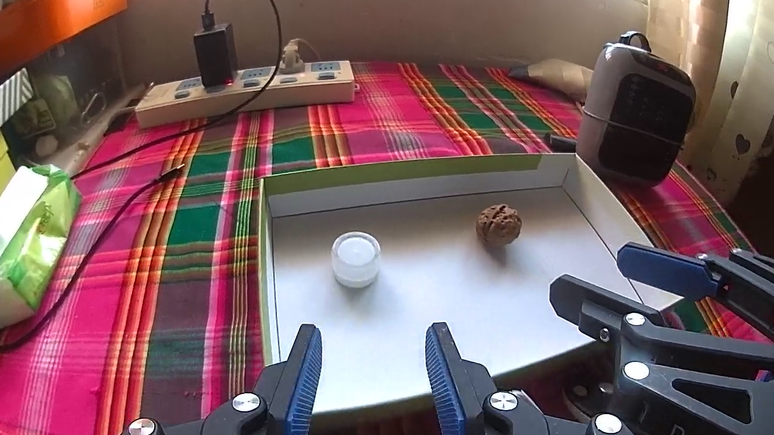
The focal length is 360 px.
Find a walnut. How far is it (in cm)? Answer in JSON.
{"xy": [499, 223], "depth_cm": 20.7}
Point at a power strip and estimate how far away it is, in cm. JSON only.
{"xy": [325, 82], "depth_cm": 34.4}
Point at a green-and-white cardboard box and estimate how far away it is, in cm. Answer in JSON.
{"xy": [422, 208], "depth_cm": 24.3}
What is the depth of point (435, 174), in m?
0.234
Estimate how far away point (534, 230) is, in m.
0.235
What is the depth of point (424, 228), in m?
0.230
